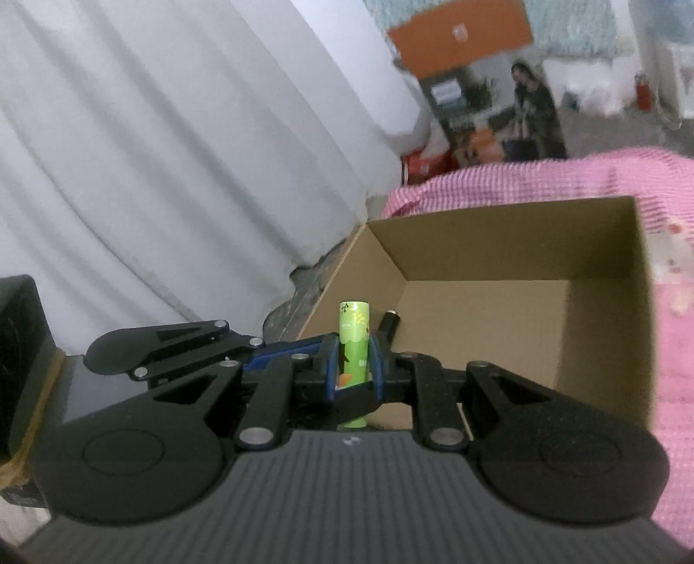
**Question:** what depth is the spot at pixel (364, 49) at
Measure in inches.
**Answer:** That's 53.6 inches.

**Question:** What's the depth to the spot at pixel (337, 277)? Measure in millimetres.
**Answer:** The depth is 376 millimetres.

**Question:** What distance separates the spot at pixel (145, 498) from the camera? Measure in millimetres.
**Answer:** About 34 millimetres.

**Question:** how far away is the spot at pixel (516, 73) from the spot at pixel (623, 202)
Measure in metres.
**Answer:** Looks like 0.911 metres.

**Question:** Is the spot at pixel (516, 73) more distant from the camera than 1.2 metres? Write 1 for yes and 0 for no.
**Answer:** 0

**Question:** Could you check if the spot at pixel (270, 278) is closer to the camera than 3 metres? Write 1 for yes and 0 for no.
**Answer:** 1

